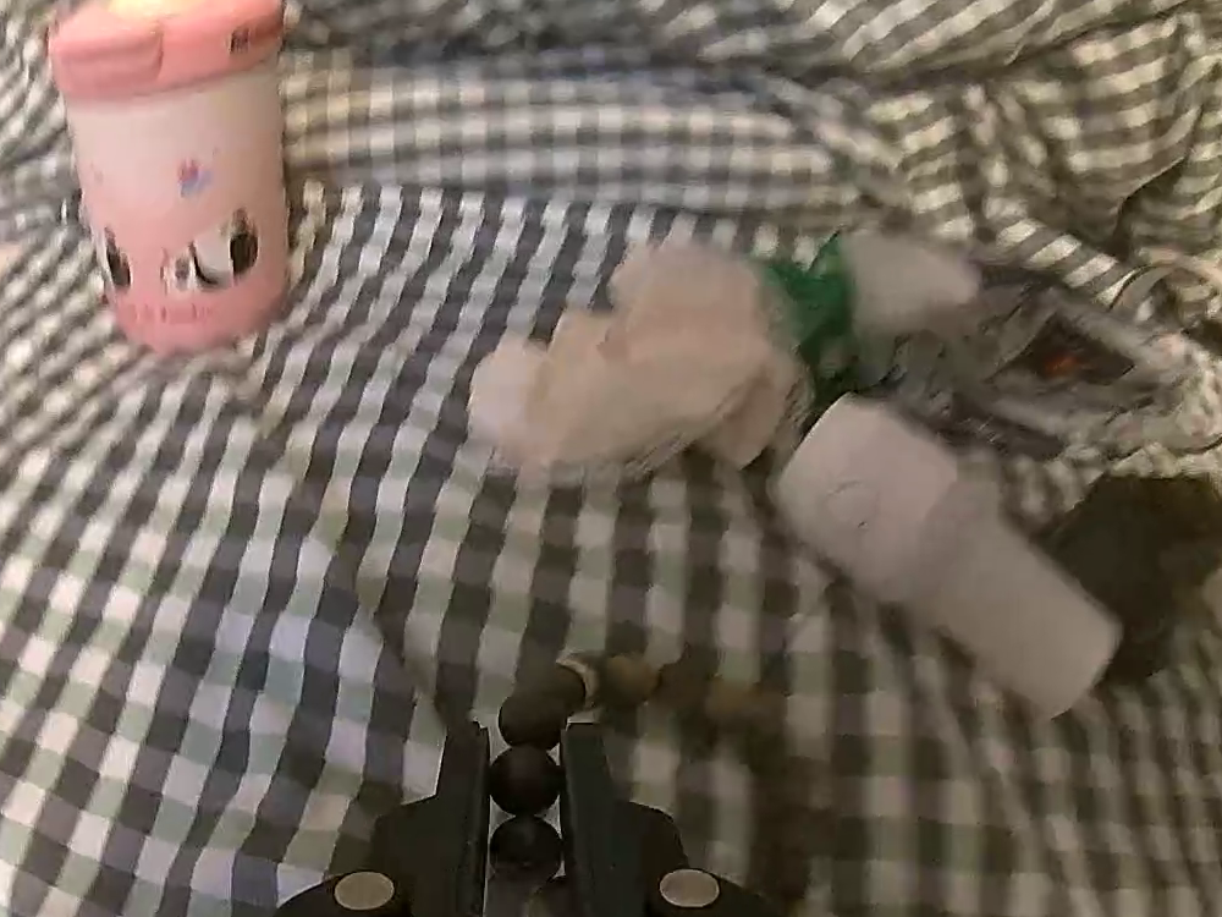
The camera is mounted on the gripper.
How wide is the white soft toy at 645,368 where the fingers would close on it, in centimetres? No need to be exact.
About 6 centimetres.

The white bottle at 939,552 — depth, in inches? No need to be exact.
Estimated at 6 inches.

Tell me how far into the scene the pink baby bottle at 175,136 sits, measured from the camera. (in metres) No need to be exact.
Depth: 0.20 metres.

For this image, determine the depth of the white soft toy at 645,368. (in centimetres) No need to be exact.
The white soft toy at 645,368 sits about 19 centimetres away.

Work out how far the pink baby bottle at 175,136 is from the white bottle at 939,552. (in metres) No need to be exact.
approx 0.25 metres

